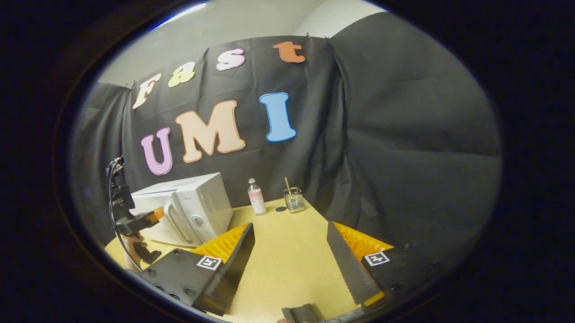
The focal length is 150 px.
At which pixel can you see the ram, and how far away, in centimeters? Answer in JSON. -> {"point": null, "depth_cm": null}
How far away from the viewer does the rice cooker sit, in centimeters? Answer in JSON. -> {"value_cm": null}
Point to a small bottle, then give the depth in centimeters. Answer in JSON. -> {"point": [255, 196], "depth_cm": 65.2}
